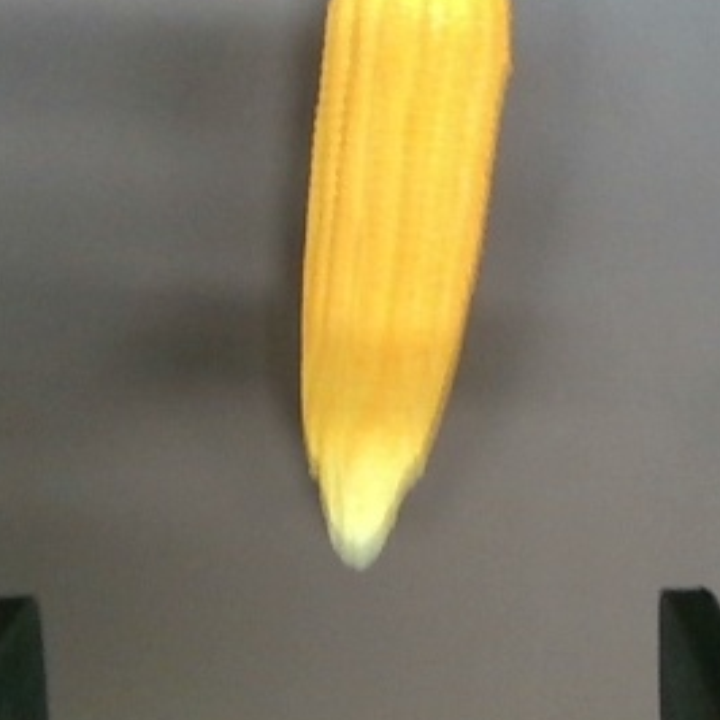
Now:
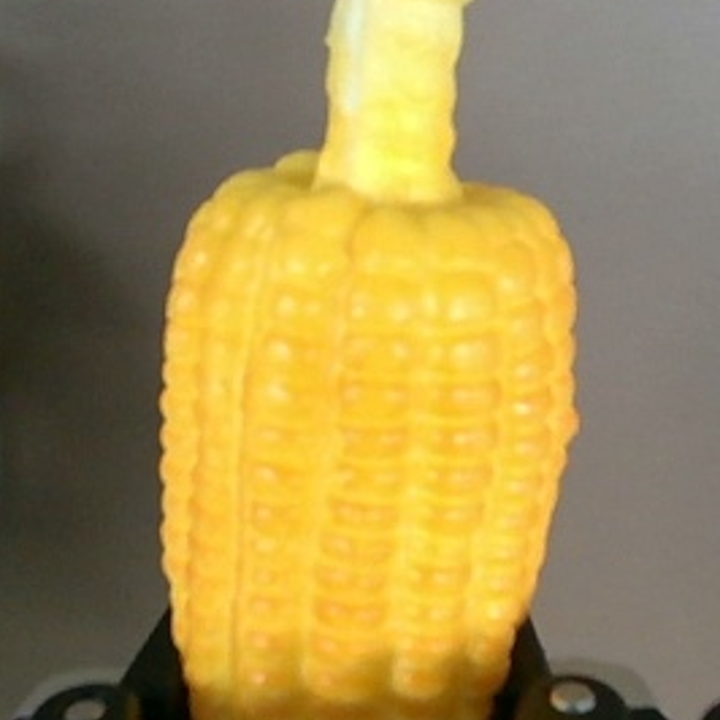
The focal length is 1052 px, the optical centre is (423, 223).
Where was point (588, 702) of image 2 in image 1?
on the gripper
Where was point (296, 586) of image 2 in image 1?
moved
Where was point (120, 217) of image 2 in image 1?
out of view
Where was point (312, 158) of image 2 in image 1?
moved
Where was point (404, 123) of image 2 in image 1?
moved
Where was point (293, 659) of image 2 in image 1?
moved
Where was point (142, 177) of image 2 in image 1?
out of view
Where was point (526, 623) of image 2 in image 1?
on the gripper
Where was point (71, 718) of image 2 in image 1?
on the gripper
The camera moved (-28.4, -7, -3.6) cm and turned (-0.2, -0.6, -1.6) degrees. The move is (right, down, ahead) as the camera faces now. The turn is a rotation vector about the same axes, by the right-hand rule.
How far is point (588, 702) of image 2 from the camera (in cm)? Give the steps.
In image 1: it moves with the camera, so can't triangulate
Estimated depth ~ 11.5 cm
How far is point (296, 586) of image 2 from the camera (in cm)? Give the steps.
In image 1: it moved, so can't triangulate
Estimated depth ~ 11.3 cm
